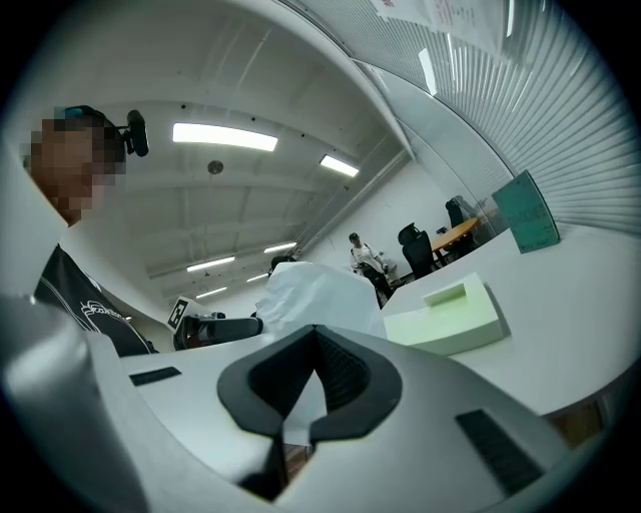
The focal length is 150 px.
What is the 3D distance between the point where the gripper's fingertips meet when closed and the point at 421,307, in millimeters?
704

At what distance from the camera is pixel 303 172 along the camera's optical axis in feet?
11.71

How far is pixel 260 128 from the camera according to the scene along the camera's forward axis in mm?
2035

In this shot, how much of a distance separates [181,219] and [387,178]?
5255 millimetres

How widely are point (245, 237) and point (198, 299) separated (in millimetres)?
3254

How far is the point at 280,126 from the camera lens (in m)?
2.18

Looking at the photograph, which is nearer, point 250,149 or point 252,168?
point 250,149

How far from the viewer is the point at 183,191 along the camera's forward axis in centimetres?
218.3

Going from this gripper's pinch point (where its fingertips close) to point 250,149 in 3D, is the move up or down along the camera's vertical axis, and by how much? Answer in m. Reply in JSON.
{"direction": "up", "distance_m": 1.967}

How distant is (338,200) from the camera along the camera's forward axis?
4374 millimetres

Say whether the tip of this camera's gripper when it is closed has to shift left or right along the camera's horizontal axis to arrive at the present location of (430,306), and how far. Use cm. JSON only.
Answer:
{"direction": "right", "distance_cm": 46.7}

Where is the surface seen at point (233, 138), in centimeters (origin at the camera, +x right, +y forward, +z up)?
(-94.3, 129.4, 126.6)

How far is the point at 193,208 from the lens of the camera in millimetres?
2638

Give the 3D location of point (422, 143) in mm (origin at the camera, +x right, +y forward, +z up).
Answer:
(1332, 1483, 1430)

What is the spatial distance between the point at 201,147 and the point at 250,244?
3.66 meters

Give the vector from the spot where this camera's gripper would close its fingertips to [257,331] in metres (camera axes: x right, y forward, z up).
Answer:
(-0.080, 0.084, -0.056)

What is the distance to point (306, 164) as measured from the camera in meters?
3.37

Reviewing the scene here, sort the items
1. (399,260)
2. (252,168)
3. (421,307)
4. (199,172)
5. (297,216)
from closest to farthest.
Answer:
(421,307) < (199,172) < (252,168) < (399,260) < (297,216)

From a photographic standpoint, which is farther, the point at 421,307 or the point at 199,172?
the point at 199,172

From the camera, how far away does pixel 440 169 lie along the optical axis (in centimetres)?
167.1

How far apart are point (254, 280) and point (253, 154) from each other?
4.72 m

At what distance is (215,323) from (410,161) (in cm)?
469.5

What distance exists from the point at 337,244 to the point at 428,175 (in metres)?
3.44

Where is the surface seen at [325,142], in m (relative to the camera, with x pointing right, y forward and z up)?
(0.123, 2.992, 2.527)

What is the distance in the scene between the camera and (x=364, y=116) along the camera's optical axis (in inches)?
99.30

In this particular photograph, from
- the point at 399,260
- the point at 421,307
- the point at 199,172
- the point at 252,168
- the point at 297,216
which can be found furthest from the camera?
the point at 297,216

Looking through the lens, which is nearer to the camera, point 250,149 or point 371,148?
point 250,149
